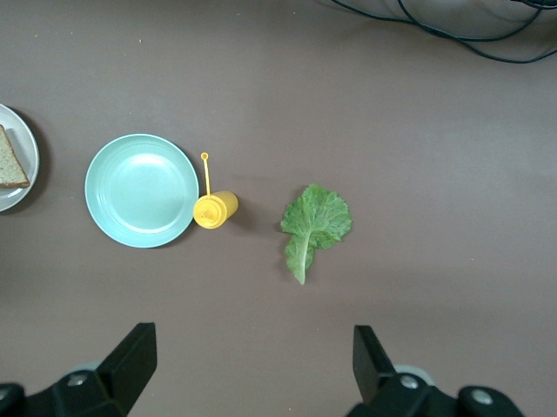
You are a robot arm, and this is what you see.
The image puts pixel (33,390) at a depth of 0.64 m.
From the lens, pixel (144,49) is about 0.58 m away.
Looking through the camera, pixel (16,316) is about 0.63 m away.
